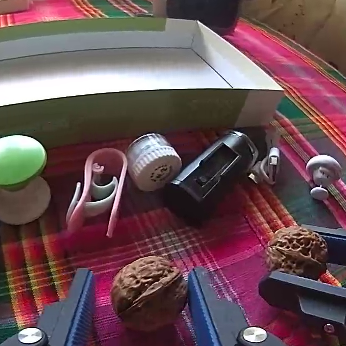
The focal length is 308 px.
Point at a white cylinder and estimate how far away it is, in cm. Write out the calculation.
Location: (154, 168)
Endpoints: (131, 179), (170, 143)
Apparent size = √((170 − 131)² + (179 − 143)²) = 53 px
True size ≈ 2.7 cm
Depth = focal length × true size ÷ apparent size = 308 × 2.7 ÷ 53 = 15.7 cm
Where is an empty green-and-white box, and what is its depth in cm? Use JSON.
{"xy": [91, 118], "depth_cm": 17.1}
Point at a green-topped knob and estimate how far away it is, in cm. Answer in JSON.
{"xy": [13, 168], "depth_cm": 12.7}
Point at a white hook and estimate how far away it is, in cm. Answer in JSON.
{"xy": [323, 173], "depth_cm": 17.9}
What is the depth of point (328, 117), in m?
0.268
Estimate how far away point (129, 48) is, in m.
0.286
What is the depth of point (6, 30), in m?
0.230
